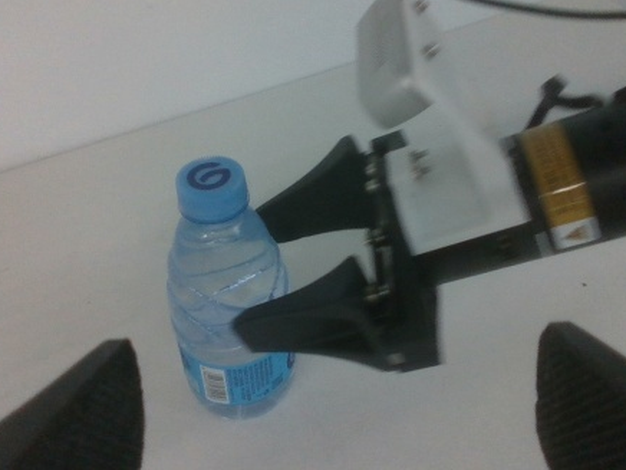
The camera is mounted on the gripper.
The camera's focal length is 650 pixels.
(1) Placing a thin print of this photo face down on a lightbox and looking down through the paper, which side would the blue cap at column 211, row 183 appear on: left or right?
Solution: right
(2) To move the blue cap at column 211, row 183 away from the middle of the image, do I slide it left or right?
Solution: left
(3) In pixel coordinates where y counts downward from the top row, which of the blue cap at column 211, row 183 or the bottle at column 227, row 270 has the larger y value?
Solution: the bottle
